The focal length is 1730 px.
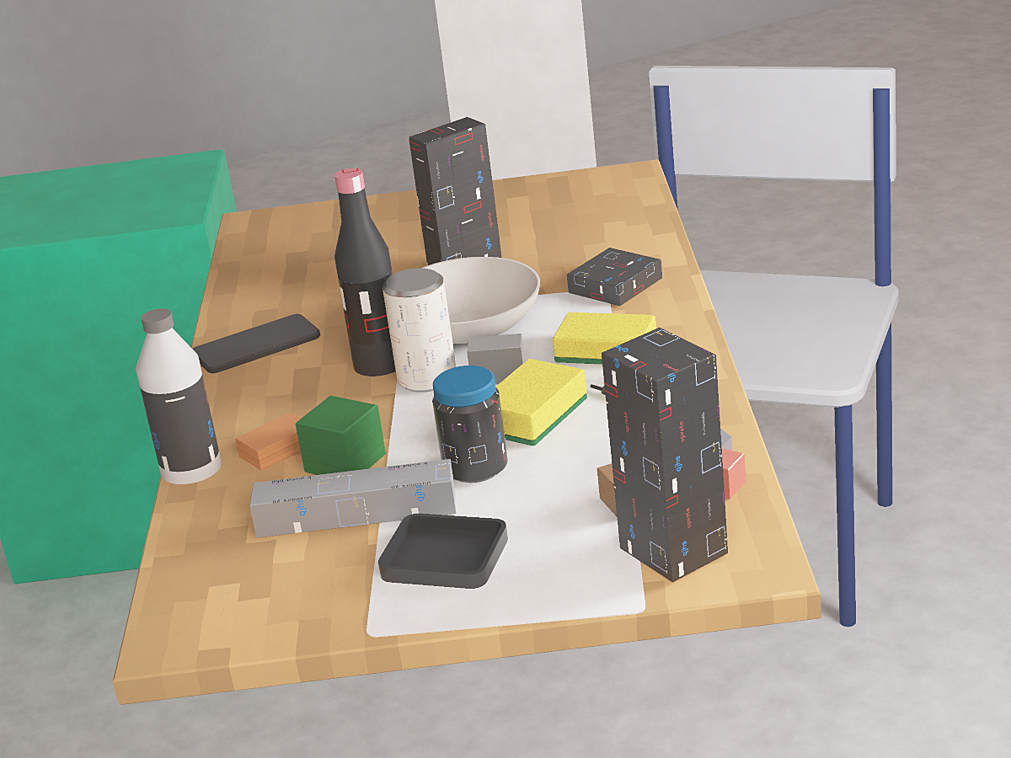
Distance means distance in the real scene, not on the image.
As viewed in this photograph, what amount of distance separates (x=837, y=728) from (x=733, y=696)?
0.182 m

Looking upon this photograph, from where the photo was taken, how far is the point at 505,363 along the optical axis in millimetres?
1871

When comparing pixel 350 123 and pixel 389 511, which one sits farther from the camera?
pixel 350 123

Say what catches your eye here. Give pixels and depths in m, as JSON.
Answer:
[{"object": "phone", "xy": [255, 343], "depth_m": 2.024}, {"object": "bowl", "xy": [486, 295], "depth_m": 2.056}]

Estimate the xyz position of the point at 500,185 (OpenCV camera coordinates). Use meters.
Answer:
(-0.008, -0.267, 2.394)

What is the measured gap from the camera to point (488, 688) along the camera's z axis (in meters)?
2.909

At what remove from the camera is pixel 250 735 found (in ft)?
9.415

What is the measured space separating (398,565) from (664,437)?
29.5 cm

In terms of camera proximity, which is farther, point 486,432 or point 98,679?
point 98,679

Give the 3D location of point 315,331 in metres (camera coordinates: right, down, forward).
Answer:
(-0.223, -0.056, 2.034)

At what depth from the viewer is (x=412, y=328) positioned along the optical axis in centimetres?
184.6

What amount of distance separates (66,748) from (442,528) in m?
1.503

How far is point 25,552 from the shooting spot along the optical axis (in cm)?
331.6

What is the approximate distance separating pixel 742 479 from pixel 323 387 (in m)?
0.516

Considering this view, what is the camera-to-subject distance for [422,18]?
5375 mm

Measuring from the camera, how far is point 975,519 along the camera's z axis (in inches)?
125.46

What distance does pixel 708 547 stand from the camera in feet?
5.037

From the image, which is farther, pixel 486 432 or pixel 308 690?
pixel 308 690
